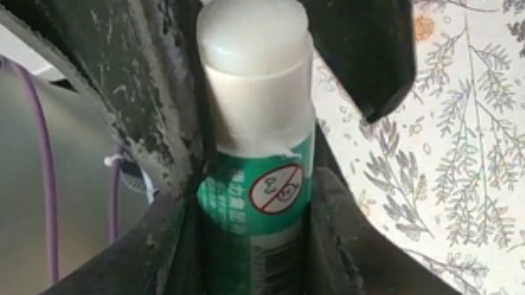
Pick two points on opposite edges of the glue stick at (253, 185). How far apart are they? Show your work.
True span ≈ 1.7 cm
Edges: (201, 185), (308, 185)
Span in pixels = 308 − 201 = 107 px
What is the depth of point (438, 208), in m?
0.463
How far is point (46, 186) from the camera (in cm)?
72.6
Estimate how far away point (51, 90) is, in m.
0.776
